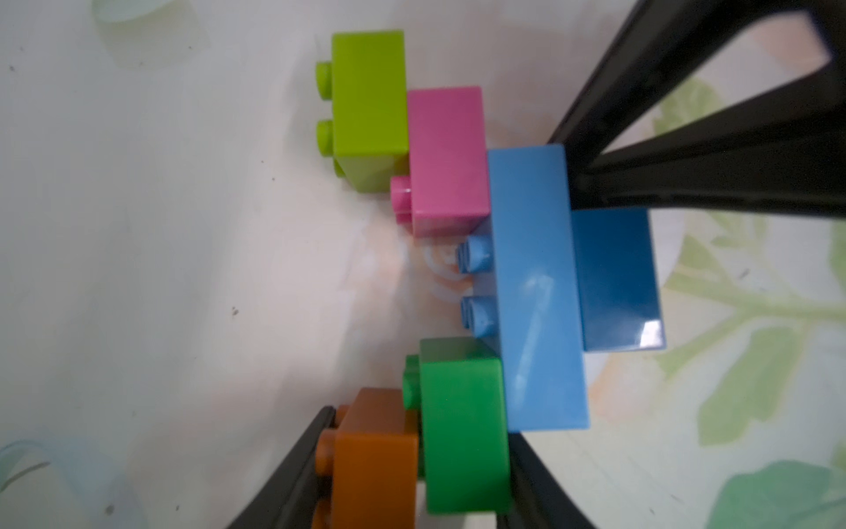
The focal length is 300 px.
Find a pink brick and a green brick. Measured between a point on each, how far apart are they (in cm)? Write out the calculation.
Pink brick: at (447, 204), depth ≈ 8.1 cm
Green brick: at (462, 395), depth ≈ 7.4 cm
Offset across the image ≈ 4.6 cm
Depth offset = 8.1 - 7.4 = 0.7 cm
Total distance = √(offset across the image² + depth offset²) = √(4.6² + 0.7²) = 4.7 cm
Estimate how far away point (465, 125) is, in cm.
8.3
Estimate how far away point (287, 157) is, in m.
0.113
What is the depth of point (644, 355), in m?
0.104
